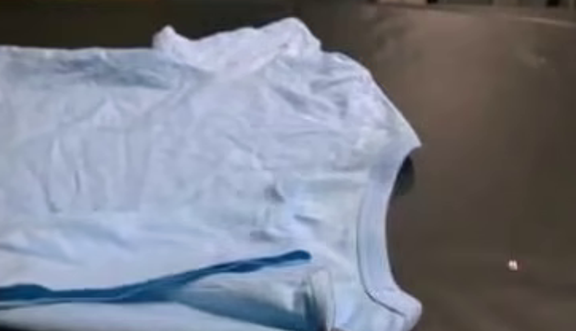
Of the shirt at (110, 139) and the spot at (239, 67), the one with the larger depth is the spot at (239, 67).
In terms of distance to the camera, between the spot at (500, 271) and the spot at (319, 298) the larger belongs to the spot at (500, 271).
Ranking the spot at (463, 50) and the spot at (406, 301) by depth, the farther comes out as the spot at (463, 50).
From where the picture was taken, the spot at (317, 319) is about 24.5 cm away.
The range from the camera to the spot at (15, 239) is 29.4 cm.
